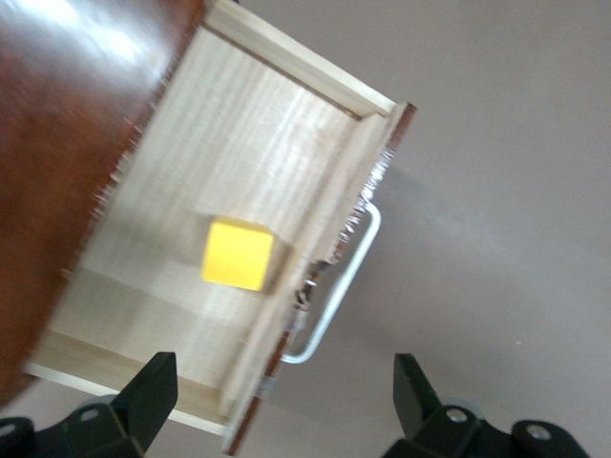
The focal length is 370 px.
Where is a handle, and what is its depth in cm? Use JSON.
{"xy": [342, 283], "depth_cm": 34.4}
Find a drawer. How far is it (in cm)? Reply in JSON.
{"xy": [263, 135], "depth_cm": 33.5}
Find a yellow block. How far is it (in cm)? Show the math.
Position in the image: (239, 247)
Endpoints: (206, 247), (268, 260)
Size in the image = sqrt((268 - 206)^2 + (260 - 247)^2) = 63 px
Physical size: about 5.0 cm
Depth = focal length * physical size / size in the image = 370 * 5.0 / 63 = 29.4 cm
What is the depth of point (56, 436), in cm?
10.1
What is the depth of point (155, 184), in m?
0.327
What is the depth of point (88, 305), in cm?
33.2
